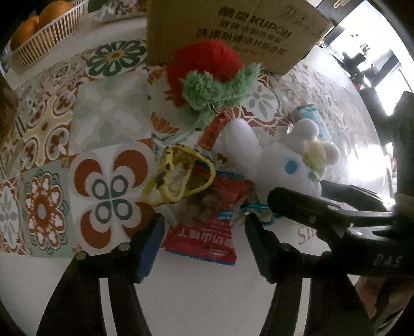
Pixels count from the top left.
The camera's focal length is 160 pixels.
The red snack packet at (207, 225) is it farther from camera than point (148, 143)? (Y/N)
N
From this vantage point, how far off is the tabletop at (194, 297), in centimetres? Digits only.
12.1
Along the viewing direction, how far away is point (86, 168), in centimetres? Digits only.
12.0
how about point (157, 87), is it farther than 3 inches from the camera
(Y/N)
Y
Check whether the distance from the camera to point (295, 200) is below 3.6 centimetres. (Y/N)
N
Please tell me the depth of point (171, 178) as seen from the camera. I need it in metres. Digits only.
0.139
